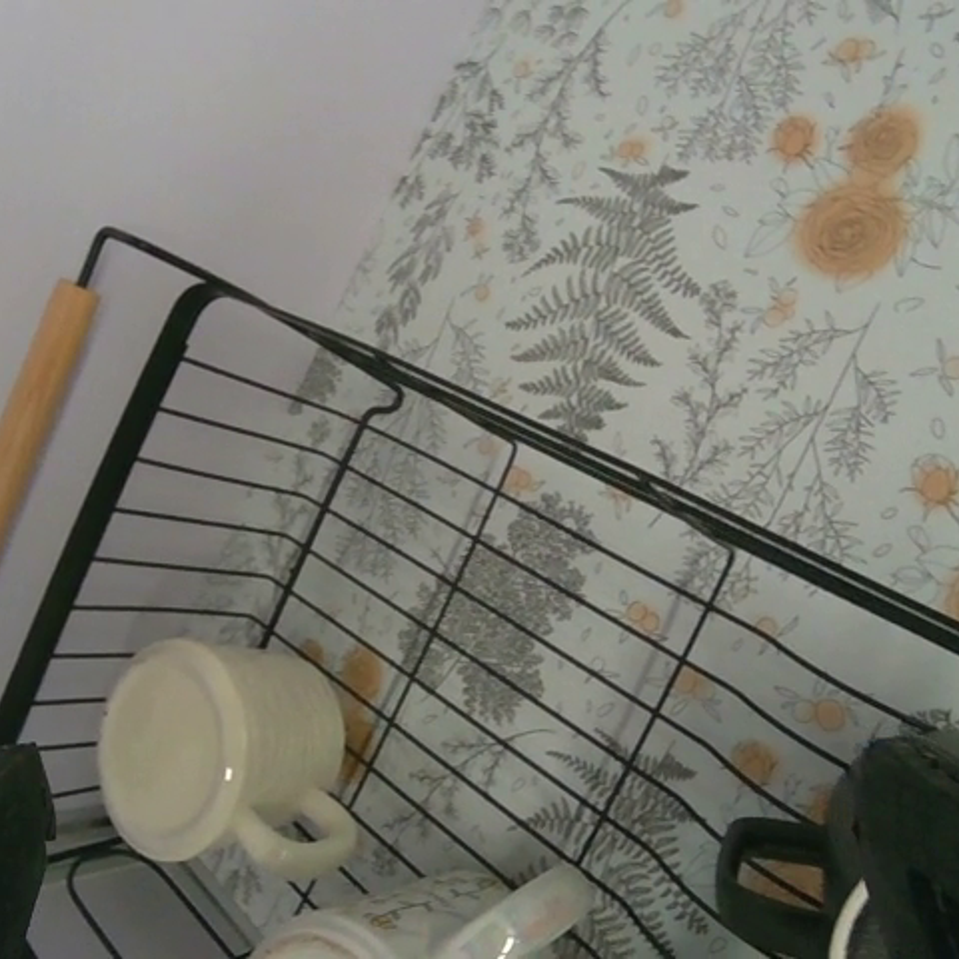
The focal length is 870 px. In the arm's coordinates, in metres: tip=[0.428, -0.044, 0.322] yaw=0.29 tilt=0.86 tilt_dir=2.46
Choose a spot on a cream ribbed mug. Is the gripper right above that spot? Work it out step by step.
Cream ribbed mug: at (224, 730)
Going straight down, the gripper lands at: (872, 713)
Error right in the image ≈ -0.250 m
Error up in the image ≈ -0.006 m
Image right, in the arm's axes = (cos(yaw), sin(yaw)) = (cos(0.29), sin(0.29)) = (0.958, 0.286)
Image up, in the arm's axes = (-sin(yaw), cos(yaw)) = (-0.286, 0.958)
Move = error right × image right + error up × image up = -0.250 × (0.958, 0.286) + (-0.006) × (-0.286, 0.958) = (-0.238, -0.077) m
New position = tip + move = (0.428, -0.044) + (-0.238, -0.077) = (0.190, -0.121) m
Distance to move = √((-0.238)² + (-0.077)²) = 0.250 m
Lined up (within 0.02 m)? 0.250 ≥ 0.02, so no
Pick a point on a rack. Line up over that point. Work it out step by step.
Rack: at (336, 514)
Going straight down, the gripper lands at: (872, 713)
Error right in the image ≈ -0.265 m
Error up in the image ≈ 0.111 m
Image right, in the arm's axes = (cos(yaw), sin(yaw)) = (cos(0.29), sin(0.29)) = (0.958, 0.286)
Image up, in the arm's axes = (-sin(yaw), cos(yaw)) = (-0.286, 0.958)
Move = error right × image right + error up × image up = -0.265 × (0.958, 0.286) + 0.111 × (-0.286, 0.958) = (-0.286, 0.031) m
New position = tip + move = (0.428, -0.044) + (-0.286, 0.031) = (0.142, -0.013) m
Distance to move = √((-0.286)² + 0.031²) = 0.288 m
Lined up before moving (within 0.02 m)? 0.288 ≥ 0.02, so no
